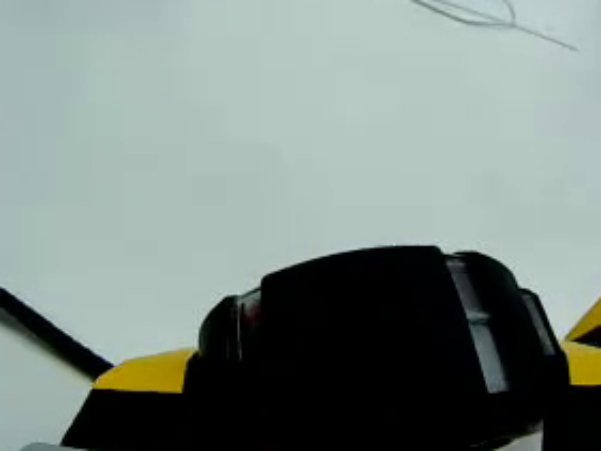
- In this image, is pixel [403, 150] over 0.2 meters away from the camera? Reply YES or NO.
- YES
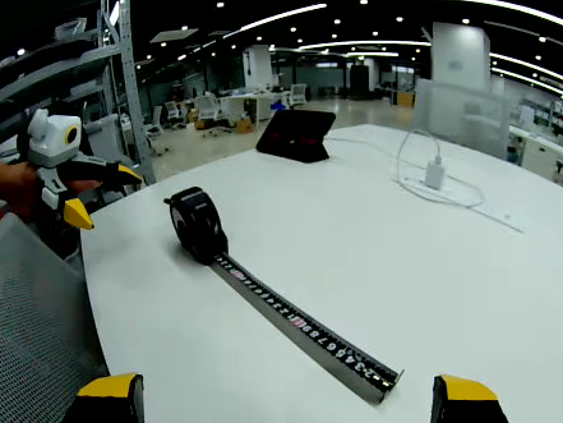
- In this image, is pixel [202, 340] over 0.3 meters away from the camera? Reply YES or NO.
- NO
